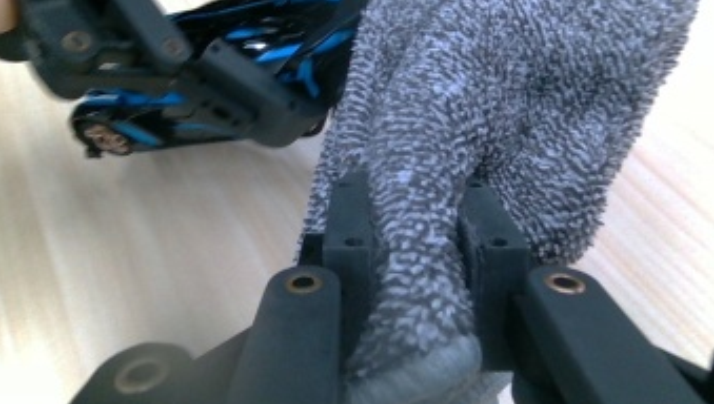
- What is the Euclidean distance between the spot at (x=314, y=83) and the spot at (x=173, y=32) in mm? Answer in JSON.
- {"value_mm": 42}
- the spot at (x=201, y=74) further from lens than the spot at (x=424, y=57)
Answer in JSON.
- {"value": true}
- If you stretched a string from the spot at (x=340, y=221) straight to the spot at (x=384, y=83), how long would it be in mm? Answer in JSON.
- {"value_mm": 50}
- How far away does the spot at (x=384, y=83) sit from the point where this was shot in mm? Answer in JSON.
- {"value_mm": 117}
- From where the camera is, is the spot at (x=340, y=221) the more distant one compared to the spot at (x=173, y=32)? Answer in JSON.
- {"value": false}
- Depth to the spot at (x=314, y=83), please. Answer in mm. Answer in JSON.
- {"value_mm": 140}
- What depth does the camera see the spot at (x=525, y=182) at in mm? Answer in JSON.
- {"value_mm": 106}
